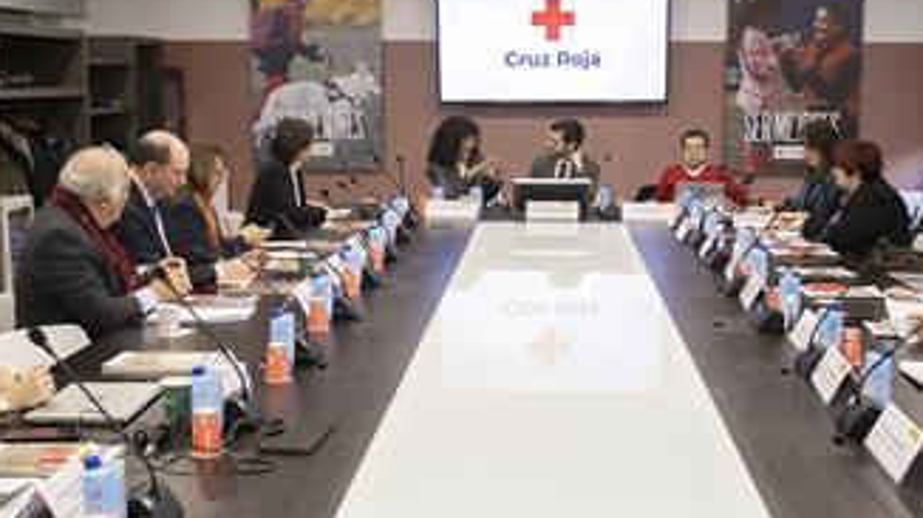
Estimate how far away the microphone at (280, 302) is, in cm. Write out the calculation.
Edge pixels: (259, 250), (319, 369)
Physical size across the line of sight ~ 33.2 cm
Size in pixels = sqrt((319 - 259)**2 + (369 - 250)**2) = 133 px
Focal length ~ 1360 px
Depth = focal length * physical size / size in pixels = 1360 * 33.2 / 133 = 339.5 cm
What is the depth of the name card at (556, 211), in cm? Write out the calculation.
Edge pixels: (524, 211), (580, 211)
Physical size across the line of sight ~ 28.5 cm
Size in pixels = 580 - 524 = 56 px
Depth = focal length * physical size / size in pixels = 1360 * 28.5 / 56 = 692.1 cm
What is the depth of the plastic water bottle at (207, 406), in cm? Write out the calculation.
Edge pixels: (206, 366), (206, 459)
Physical size across the line of sight ~ 17.2 cm
Size in pixels = 459 - 366 = 93 px
Depth = focal length * physical size / size in pixels = 1360 * 17.2 / 93 = 251.5 cm
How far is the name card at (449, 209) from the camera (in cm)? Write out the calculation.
Edge pixels: (423, 210), (481, 210)
Physical size across the line of sight ~ 29.5 cm
Size in pixels = 481 - 423 = 58 px
Depth = focal length * physical size / size in pixels = 1360 * 29.5 / 58 = 691.7 cm
